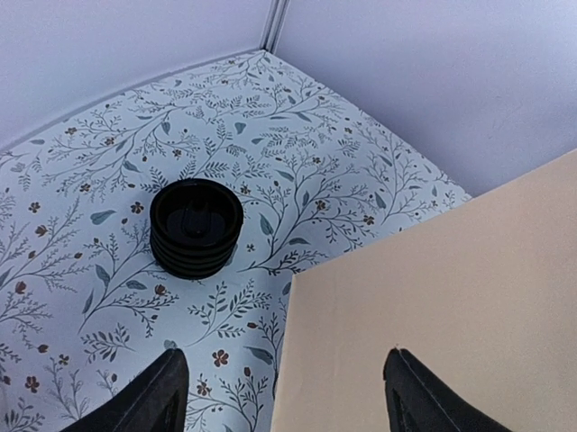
> Quick sanity check: the surface at (427, 23) more than 40 in out from the camera? Reply YES or NO.
NO
> i need the depth for the surface at (216, 346)
10.9 in
> How far is the surface at (419, 151) from where the picture was taken?
25.1 in
> Where along the depth axis is the surface at (96, 311), counting from the camera?
10.2 in
> What is the Euclidean distance between the surface at (124, 115) and the surface at (76, 50)?
5.5 in
> Depth ordering question: the surface at (76, 50) in front of the surface at (50, 31) relative to the camera? Reply YES or NO.
NO
